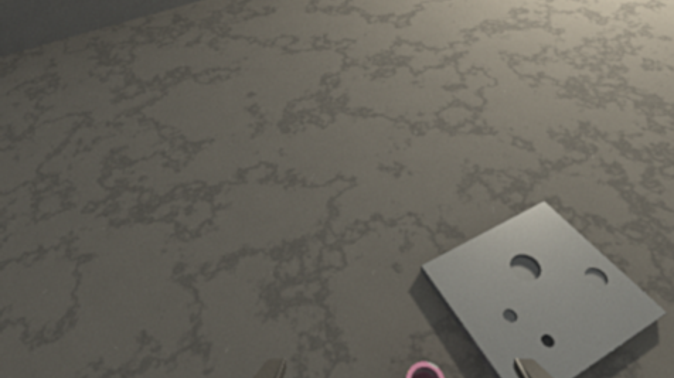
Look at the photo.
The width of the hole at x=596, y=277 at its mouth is 0.9 inches.
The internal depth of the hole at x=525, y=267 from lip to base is 0.3 inches.
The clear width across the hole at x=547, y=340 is 0.5 inches.
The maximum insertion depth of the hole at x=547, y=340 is 0.5 inches.
